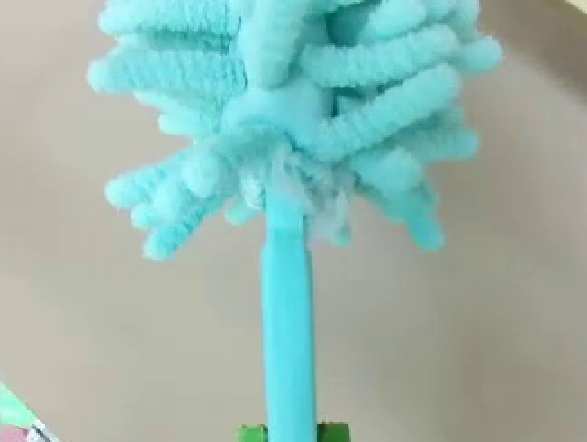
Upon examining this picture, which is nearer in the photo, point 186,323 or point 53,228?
point 186,323

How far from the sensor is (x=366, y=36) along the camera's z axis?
103mm

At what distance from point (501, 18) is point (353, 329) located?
7.69 inches

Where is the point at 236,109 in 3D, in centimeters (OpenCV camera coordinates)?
(-0.9, -1.8, 10.4)

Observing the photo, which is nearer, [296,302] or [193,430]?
[296,302]

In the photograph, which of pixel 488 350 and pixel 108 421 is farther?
pixel 108 421

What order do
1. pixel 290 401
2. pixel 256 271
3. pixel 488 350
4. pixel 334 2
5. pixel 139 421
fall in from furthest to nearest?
pixel 139 421, pixel 256 271, pixel 488 350, pixel 290 401, pixel 334 2

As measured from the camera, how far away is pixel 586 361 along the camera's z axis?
324mm

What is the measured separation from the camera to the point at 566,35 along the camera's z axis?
1.066ft

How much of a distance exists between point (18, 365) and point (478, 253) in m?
0.34

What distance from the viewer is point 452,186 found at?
0.35 metres

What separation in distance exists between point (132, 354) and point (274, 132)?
35.0 centimetres

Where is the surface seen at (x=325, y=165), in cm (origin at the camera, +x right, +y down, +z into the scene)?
(0.5, -0.9, 10.7)

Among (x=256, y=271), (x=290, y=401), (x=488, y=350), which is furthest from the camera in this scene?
(x=256, y=271)

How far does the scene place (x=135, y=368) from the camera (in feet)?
1.38

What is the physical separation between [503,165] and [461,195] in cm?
2.9

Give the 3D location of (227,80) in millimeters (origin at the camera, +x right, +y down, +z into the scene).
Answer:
(-11, -24, 107)

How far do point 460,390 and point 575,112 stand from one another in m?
0.17

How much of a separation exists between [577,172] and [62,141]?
335 millimetres

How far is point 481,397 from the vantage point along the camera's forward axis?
34.3 centimetres

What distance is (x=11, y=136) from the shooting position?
454mm

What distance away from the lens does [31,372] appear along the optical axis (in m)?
0.45

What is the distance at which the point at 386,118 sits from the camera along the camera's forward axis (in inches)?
4.10
